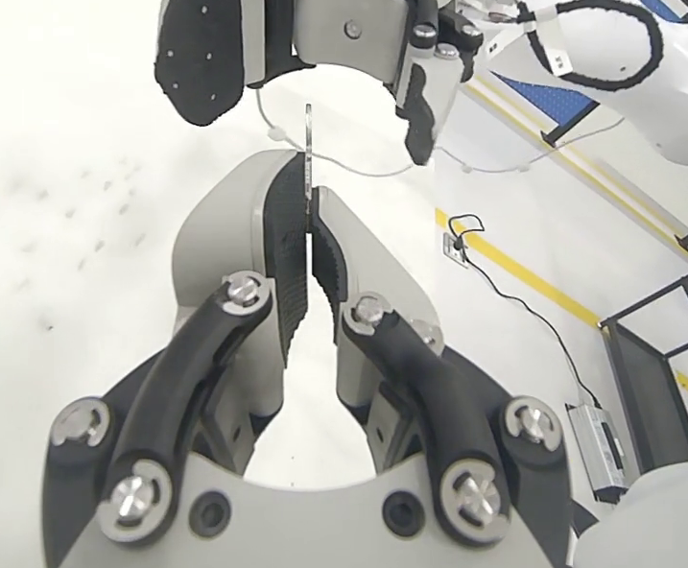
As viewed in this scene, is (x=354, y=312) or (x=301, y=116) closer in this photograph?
(x=354, y=312)

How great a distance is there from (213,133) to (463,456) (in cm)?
33.0

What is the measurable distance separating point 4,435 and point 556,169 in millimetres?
3778

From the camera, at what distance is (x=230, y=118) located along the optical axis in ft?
1.199

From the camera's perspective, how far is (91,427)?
0.074 metres

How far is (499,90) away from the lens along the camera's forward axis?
3257 millimetres

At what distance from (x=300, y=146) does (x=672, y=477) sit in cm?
42.1

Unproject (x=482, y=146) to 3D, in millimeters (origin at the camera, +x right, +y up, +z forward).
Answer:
(846, 831, 2736)

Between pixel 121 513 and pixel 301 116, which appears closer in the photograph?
pixel 121 513

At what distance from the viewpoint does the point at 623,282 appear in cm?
289.4

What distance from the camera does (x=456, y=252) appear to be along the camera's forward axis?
6.367 ft

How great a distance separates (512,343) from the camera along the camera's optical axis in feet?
6.122

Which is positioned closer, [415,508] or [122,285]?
[415,508]

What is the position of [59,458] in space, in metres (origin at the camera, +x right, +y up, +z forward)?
(-0.043, -0.027, 0.071)

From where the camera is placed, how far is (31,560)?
17.5cm

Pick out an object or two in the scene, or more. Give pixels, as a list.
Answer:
- key [307, 152]

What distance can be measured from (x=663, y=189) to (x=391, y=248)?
4811 millimetres

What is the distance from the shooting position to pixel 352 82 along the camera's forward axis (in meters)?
0.562
